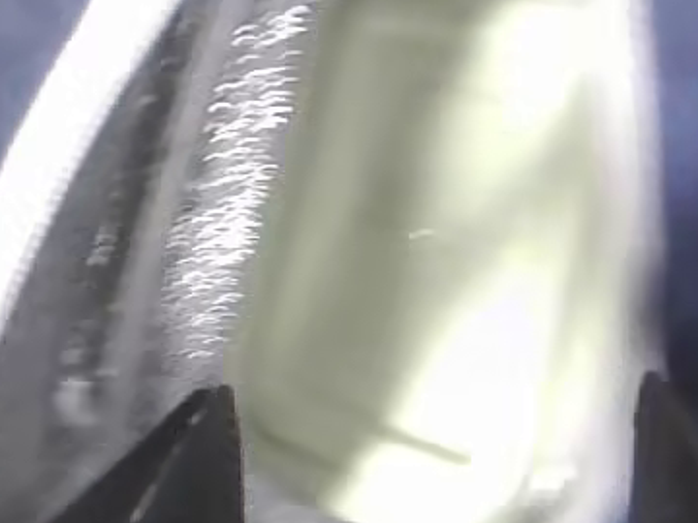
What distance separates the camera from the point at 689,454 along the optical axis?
97 millimetres

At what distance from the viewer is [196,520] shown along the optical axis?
10.1 cm

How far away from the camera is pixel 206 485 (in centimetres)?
10.4

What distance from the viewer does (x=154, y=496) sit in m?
0.09
